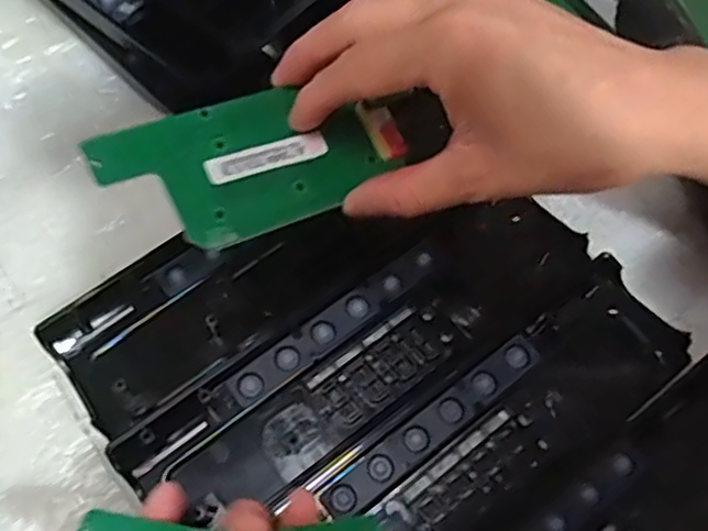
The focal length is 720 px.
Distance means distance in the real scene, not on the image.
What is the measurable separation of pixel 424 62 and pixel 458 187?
49 millimetres

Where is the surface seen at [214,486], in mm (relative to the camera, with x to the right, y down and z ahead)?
(-64, 102, 333)

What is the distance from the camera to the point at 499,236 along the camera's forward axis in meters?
0.379

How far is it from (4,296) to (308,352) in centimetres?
15.9

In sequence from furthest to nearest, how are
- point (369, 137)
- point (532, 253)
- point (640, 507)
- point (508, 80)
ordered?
point (532, 253) → point (640, 507) → point (369, 137) → point (508, 80)

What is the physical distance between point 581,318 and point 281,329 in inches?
6.01

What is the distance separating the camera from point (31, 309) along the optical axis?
368mm

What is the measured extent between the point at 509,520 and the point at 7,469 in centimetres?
23.6

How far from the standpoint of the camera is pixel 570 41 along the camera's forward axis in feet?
0.756

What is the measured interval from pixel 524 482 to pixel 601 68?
7.84 inches

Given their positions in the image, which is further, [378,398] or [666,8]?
[666,8]

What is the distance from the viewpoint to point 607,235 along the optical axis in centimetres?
39.9

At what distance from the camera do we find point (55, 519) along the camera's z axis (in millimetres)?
332

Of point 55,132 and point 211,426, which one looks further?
point 55,132

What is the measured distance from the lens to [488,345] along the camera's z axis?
363 millimetres

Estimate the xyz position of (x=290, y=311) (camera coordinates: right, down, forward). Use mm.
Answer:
(-32, 23, 366)

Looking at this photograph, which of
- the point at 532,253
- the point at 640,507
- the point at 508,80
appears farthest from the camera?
the point at 532,253

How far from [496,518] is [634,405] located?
0.090 metres

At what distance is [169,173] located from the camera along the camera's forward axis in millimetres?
265

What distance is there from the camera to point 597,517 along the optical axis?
1.101 feet

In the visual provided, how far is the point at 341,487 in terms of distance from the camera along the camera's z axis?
33.4 centimetres

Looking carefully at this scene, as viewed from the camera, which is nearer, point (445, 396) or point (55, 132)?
point (445, 396)

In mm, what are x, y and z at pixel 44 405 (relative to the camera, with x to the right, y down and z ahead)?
(-151, 68, 352)
